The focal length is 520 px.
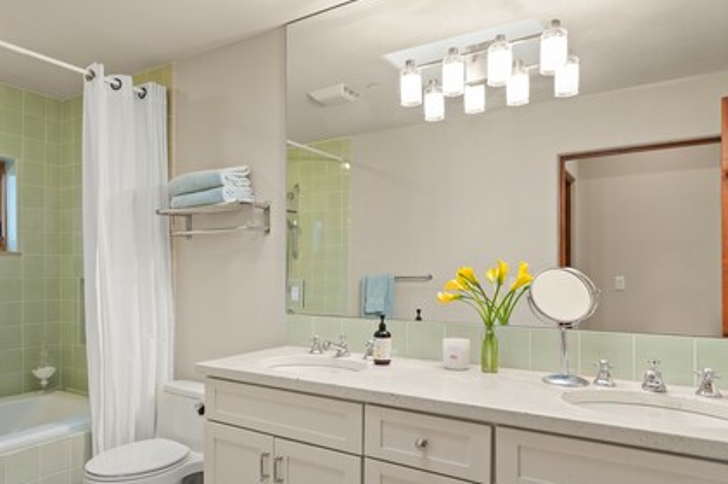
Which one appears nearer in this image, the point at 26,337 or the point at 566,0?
the point at 566,0

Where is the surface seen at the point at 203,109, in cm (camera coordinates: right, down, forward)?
(-84, -69, 265)

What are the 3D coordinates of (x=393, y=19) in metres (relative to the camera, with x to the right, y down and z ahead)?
(0.10, -0.89, 2.18)

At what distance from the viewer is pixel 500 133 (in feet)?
6.60

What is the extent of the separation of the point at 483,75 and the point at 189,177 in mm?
1368

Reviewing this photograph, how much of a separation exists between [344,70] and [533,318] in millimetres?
1301

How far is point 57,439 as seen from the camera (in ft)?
7.22

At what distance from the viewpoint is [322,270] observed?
235 cm

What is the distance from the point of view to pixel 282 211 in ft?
7.91

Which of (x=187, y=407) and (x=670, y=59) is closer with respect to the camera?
(x=670, y=59)

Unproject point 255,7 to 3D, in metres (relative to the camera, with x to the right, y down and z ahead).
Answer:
(-0.48, -1.00, 2.25)

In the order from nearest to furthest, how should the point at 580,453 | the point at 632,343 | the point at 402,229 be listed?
the point at 580,453, the point at 632,343, the point at 402,229

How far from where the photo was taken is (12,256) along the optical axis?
9.70 feet

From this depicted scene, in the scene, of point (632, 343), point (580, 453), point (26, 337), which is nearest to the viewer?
point (580, 453)

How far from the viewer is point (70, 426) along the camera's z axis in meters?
2.29

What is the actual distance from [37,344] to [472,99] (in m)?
2.96

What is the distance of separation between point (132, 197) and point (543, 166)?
6.09ft

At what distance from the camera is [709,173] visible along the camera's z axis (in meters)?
1.73

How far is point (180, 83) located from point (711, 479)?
2694 millimetres

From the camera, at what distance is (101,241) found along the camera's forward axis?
2307mm

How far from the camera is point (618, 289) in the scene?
180 cm

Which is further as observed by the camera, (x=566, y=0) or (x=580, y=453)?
(x=566, y=0)

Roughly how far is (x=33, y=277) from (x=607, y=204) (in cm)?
319
